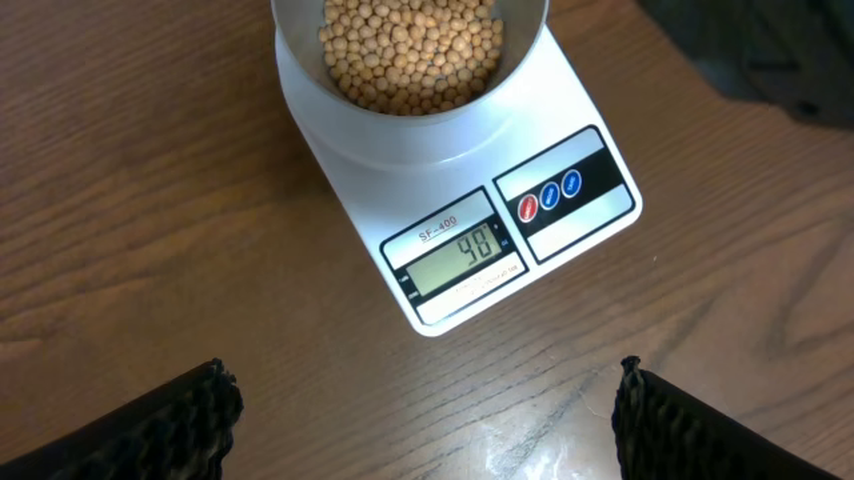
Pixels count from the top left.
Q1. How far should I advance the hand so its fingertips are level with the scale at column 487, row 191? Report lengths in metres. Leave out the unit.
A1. 0.160

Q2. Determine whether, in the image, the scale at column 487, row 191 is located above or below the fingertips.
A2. Above.

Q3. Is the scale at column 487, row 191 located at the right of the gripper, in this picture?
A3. Yes.

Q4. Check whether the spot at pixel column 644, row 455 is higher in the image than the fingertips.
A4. No.

